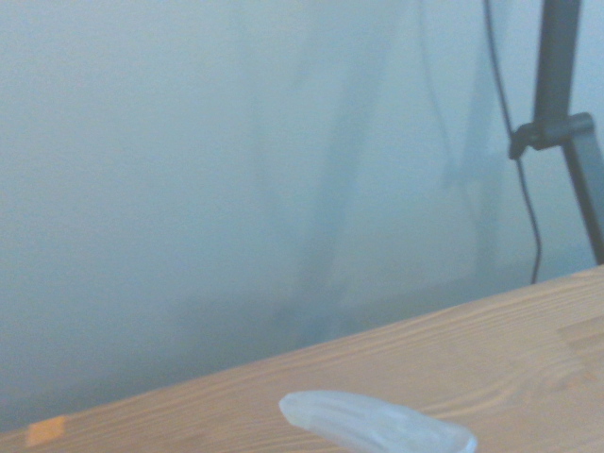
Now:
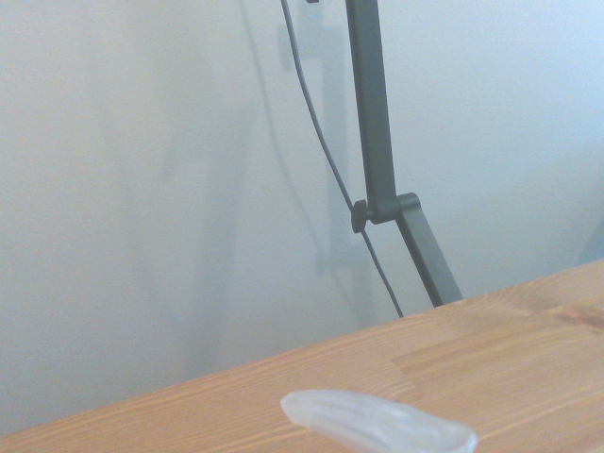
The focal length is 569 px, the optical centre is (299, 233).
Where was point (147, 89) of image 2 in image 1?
out of view
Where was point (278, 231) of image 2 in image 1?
[410, 139]
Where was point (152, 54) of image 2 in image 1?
out of view
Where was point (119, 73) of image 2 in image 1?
out of view
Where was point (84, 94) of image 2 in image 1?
out of view
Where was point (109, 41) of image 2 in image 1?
out of view
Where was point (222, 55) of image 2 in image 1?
out of view
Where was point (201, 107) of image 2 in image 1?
out of view
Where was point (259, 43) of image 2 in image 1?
out of view
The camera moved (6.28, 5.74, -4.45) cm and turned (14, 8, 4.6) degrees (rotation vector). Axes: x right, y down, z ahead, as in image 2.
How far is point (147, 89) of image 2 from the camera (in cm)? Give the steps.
Same point in image 1: out of view, so can't triangulate
Estimated depth ≈ 66.0 cm
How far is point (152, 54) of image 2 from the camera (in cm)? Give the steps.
Same point in image 1: out of view, so can't triangulate
Estimated depth ≈ 65.0 cm
